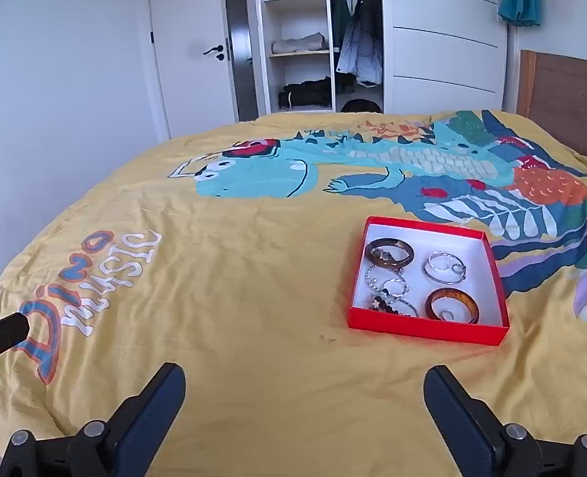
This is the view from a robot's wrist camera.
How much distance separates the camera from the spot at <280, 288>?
That's 42 centimetres.
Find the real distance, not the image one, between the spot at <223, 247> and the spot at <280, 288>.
15 centimetres or so.
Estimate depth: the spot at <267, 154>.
Its depth is about 90 centimetres.
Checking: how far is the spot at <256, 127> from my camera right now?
Roughly 122 centimetres.
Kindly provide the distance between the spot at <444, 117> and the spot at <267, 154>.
It's about 80 centimetres.
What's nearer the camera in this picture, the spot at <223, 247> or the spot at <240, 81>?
Going with the spot at <223, 247>.
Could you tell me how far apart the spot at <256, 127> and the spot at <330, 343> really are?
That's roughly 109 centimetres.
